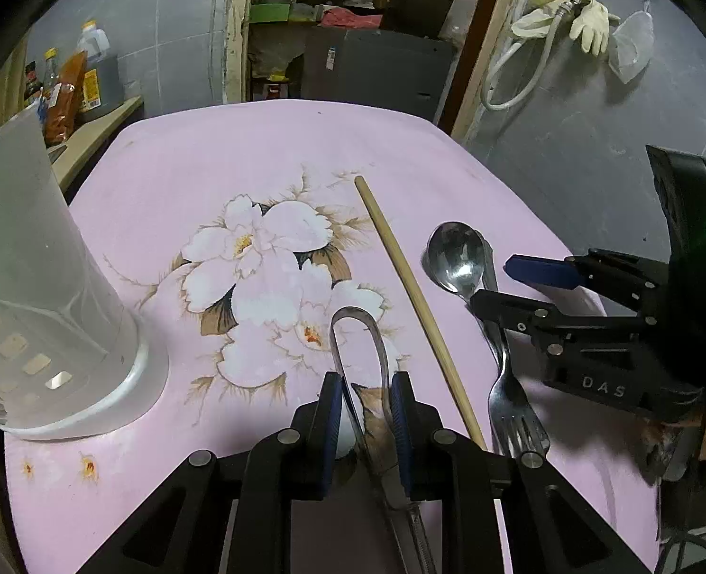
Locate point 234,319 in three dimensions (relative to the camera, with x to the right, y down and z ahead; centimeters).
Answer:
(-6.0, 1.6, 13.9)

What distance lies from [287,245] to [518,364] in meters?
0.16

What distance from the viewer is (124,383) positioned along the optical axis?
9.0cm

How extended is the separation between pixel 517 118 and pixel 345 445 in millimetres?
1022

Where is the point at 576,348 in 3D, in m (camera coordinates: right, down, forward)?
(0.095, 0.024, 0.094)

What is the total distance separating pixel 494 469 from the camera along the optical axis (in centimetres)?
6.3

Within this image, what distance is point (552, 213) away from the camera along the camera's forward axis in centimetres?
70.0

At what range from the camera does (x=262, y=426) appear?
10.9 cm

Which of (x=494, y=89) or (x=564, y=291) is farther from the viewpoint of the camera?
(x=494, y=89)

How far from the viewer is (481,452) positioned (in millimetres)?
66

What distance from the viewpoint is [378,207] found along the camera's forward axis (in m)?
0.21

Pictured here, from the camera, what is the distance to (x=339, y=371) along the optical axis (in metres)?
0.13

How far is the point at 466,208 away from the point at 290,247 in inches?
6.23

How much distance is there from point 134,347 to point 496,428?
178 mm

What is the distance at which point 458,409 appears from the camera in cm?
12.9

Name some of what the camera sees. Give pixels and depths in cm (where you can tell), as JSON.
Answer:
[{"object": "shiny steel spoon", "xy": [456, 263], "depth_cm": 17.3}, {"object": "translucent white plastic holder", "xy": [44, 291]}, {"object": "long wooden stick", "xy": [418, 300], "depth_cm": 16.5}, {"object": "steel fork", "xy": [516, 414], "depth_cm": 12.9}]

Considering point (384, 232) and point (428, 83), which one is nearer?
point (384, 232)

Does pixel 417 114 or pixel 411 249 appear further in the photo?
pixel 417 114
